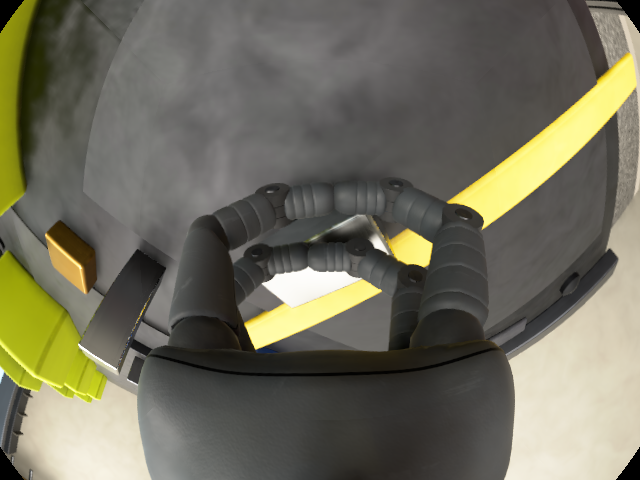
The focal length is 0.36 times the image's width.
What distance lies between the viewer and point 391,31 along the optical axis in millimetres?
84

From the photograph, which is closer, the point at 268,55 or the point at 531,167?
the point at 268,55

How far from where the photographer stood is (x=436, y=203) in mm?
81

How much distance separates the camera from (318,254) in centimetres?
12.1

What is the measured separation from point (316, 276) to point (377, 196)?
75 millimetres

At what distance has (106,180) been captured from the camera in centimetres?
13.1

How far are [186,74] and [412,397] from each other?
167 millimetres

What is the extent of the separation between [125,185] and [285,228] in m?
0.141

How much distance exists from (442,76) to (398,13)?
46mm

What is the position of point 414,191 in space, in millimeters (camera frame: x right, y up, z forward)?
(39, 20, 89)

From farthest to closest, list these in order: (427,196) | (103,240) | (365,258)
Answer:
(103,240), (365,258), (427,196)

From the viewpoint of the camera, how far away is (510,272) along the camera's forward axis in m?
0.206

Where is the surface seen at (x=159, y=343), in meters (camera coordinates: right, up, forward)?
(-0.291, -0.188, 0.316)

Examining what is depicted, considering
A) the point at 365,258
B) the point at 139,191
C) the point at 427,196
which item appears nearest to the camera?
the point at 427,196

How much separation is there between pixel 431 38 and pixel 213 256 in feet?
0.507

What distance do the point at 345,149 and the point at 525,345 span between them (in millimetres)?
543

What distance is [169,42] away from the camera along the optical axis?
7.9 cm

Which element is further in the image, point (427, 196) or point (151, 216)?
point (151, 216)

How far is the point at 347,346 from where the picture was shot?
302 millimetres

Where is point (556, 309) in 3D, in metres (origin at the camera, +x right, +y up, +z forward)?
(0.495, -0.145, 0.280)

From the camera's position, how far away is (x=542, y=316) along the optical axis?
0.993ft

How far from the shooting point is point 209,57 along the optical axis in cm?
9.1

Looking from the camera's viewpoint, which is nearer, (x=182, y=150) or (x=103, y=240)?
(x=182, y=150)
